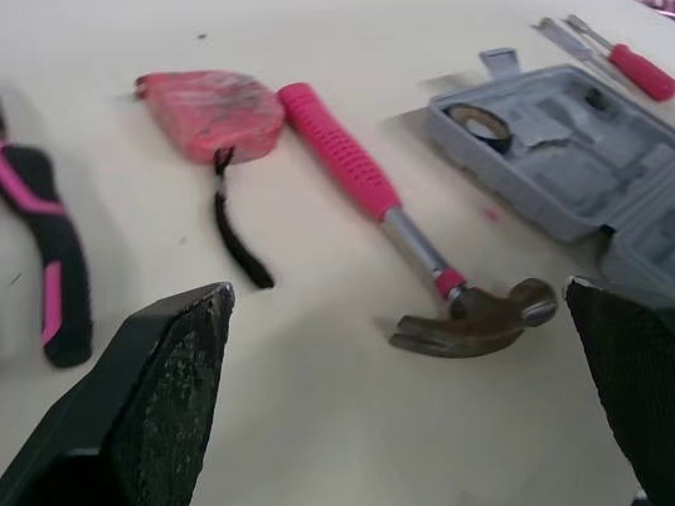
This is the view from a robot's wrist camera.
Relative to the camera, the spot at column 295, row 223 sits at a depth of 0.20 m.
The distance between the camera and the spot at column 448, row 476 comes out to 0.15 m.
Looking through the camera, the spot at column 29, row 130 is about 0.20 m away.
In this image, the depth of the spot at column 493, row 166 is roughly 0.25 m.
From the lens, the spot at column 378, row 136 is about 0.26 m away.
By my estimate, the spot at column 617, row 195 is 0.27 m from the camera.
